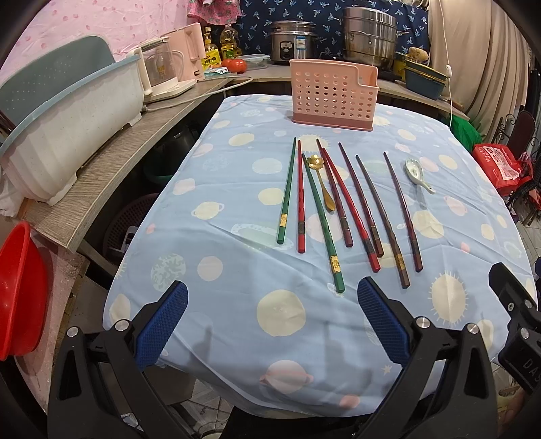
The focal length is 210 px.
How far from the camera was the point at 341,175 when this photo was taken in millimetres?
306

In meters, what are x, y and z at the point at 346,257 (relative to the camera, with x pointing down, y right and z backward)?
(0.042, 0.083, -0.216)

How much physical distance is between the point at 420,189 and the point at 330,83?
26.6 cm

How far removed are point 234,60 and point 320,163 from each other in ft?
2.606

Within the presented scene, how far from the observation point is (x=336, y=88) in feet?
1.154

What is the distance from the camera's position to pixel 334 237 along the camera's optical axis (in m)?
0.234

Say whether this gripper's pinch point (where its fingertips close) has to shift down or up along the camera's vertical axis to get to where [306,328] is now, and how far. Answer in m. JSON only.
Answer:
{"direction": "down", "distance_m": 0.066}

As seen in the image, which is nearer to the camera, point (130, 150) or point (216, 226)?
point (216, 226)

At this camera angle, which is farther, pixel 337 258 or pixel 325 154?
pixel 325 154

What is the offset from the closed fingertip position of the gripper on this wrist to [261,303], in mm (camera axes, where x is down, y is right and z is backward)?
(48, -9, -61)

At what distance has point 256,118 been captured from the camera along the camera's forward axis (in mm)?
468

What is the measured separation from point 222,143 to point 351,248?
1.049 ft

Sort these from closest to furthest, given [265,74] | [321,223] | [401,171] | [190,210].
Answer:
1. [321,223]
2. [190,210]
3. [401,171]
4. [265,74]

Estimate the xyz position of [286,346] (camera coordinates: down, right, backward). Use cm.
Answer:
(11.5, 1.4, -16.2)

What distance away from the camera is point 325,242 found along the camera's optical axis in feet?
0.754

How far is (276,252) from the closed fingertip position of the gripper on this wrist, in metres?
0.097

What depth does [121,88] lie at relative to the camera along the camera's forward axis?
30.7 cm

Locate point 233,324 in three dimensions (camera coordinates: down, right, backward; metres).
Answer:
(0.101, -0.036, -0.179)

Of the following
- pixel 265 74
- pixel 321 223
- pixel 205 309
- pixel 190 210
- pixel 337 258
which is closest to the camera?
pixel 205 309

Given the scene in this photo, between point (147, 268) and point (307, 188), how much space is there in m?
0.242

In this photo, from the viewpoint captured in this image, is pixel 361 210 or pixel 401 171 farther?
pixel 401 171

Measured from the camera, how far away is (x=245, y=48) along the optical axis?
1.034 m

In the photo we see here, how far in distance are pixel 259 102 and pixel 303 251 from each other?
0.498m

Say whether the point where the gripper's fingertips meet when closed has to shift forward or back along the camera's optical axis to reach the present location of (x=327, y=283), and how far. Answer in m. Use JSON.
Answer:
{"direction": "forward", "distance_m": 0.068}

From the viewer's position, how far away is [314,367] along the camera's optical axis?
0.482ft

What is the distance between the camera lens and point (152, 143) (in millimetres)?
337

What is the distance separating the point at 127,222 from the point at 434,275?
77.1 cm
